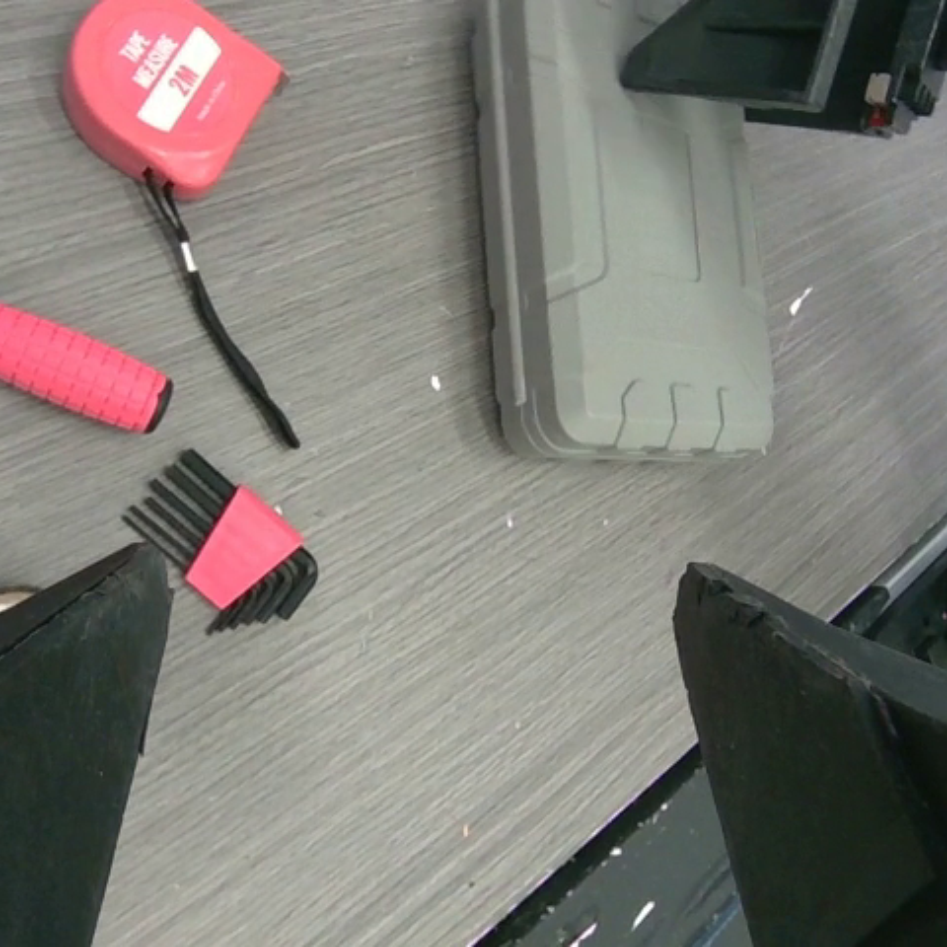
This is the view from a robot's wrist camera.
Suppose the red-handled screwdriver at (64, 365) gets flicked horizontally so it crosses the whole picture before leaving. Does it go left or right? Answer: Right.
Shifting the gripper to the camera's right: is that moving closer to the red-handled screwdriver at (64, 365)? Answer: No.
